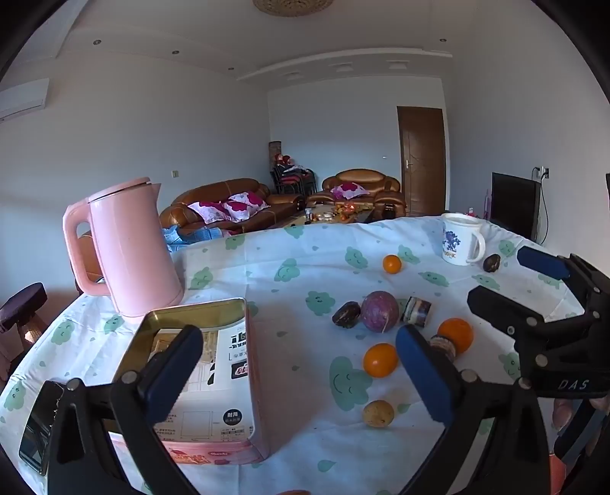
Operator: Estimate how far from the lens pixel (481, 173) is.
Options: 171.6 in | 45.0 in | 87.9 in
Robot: 87.9 in
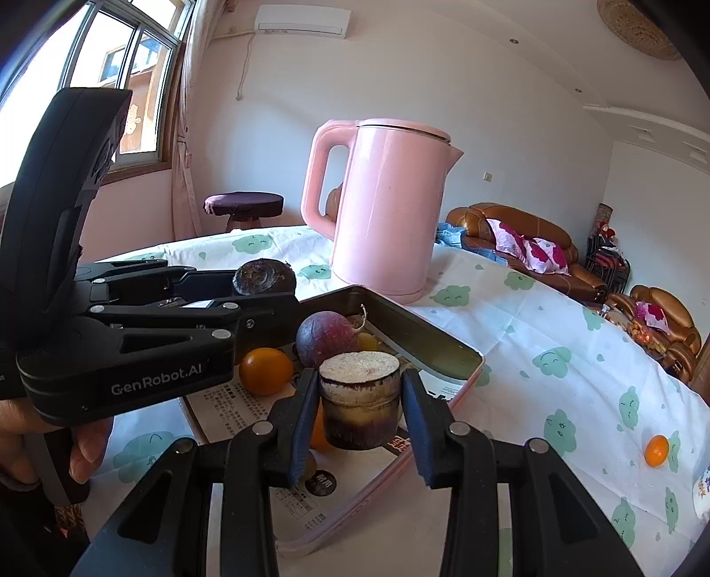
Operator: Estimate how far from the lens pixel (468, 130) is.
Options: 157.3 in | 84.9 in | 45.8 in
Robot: 84.9 in
